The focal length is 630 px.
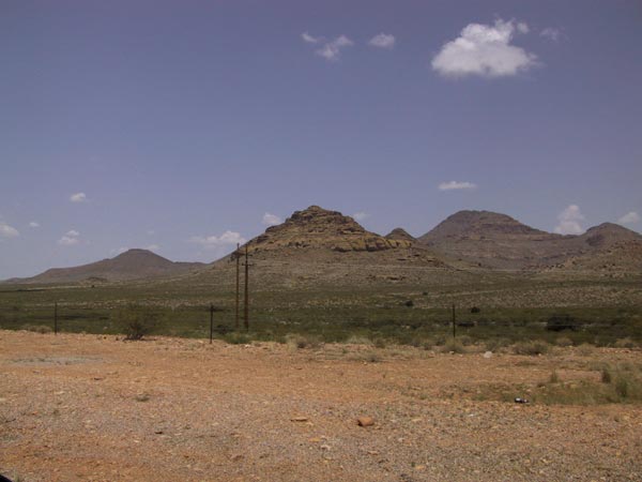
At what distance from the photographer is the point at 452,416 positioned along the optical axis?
35.8ft

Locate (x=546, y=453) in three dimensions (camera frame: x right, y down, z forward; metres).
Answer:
(3.02, 2.85, 8.45)

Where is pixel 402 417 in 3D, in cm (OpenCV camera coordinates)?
(141, 302, 1083)

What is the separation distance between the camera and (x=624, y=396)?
12469 mm

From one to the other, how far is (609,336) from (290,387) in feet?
67.0

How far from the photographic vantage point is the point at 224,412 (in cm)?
1105

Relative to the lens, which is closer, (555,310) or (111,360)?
(111,360)

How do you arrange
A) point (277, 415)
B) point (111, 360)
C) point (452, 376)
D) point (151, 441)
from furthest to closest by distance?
point (111, 360) → point (452, 376) → point (277, 415) → point (151, 441)

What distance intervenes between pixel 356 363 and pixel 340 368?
1.64 meters

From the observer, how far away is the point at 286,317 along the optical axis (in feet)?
156

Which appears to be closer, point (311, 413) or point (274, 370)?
point (311, 413)

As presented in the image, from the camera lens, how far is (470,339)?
2758 cm

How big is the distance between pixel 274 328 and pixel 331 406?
2533cm

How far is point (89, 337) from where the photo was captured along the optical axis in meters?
30.9

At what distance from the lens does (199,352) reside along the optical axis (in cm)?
2377

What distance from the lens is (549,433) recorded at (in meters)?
9.55

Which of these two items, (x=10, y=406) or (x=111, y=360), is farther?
(x=111, y=360)

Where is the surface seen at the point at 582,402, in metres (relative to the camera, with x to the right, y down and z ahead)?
(5.02, 3.09, 12.09)

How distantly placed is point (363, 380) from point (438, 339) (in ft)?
38.7

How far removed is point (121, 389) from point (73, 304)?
64.7 metres

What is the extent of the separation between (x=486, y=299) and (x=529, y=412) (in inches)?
2192

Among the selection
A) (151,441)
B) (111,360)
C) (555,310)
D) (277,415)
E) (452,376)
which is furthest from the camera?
(555,310)

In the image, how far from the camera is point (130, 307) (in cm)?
3281
